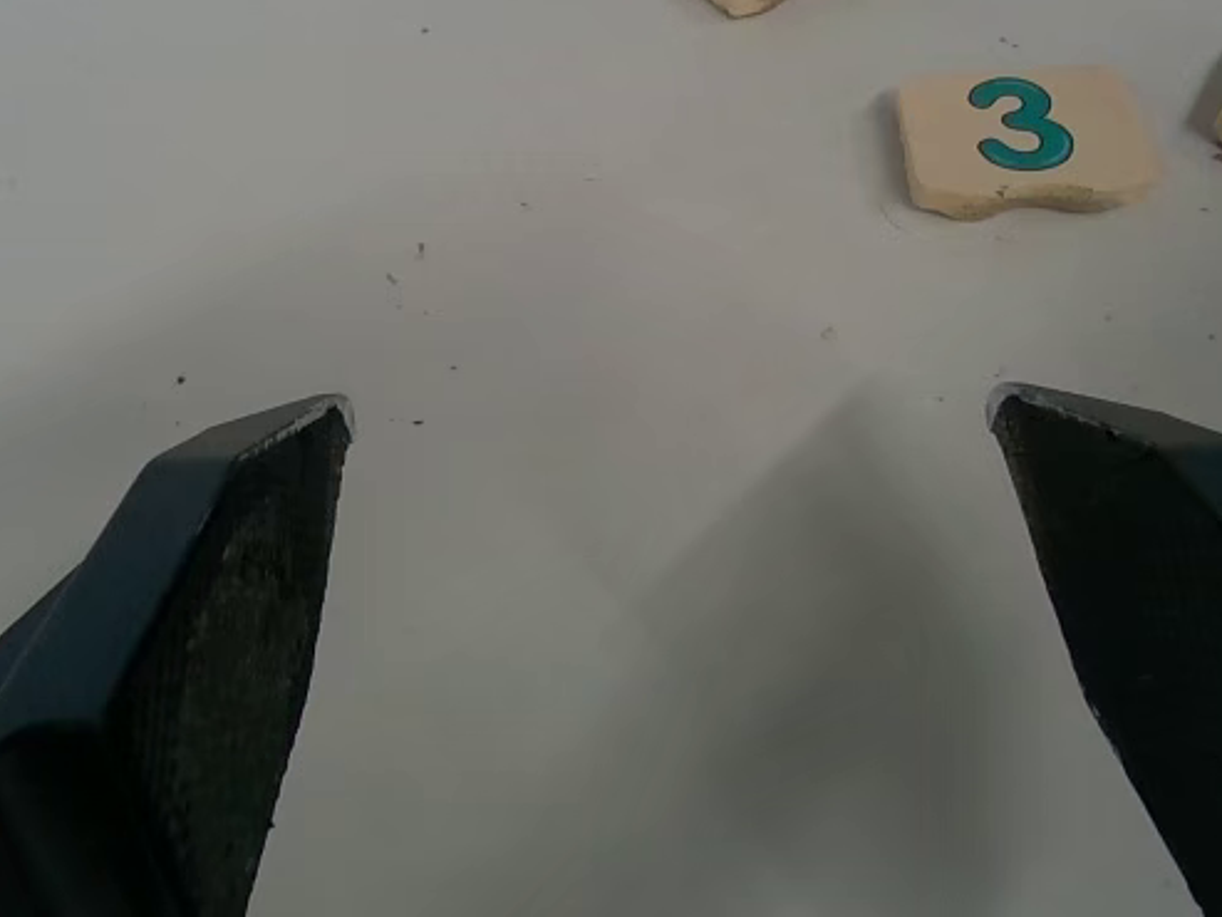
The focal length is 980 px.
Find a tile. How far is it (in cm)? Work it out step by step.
Position in the image: (992, 137)
Endpoints: (906, 150), (1146, 132)
Span in the image = √((1146 − 906)² + (150 − 132)²) = 241 px
Real span ≈ 3.7 cm
Depth = focal length × real span / span in the image = 980 × 3.7 / 241 = 15.0 cm
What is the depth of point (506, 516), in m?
0.121
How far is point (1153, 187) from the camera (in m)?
0.146
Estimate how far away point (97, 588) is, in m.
0.062
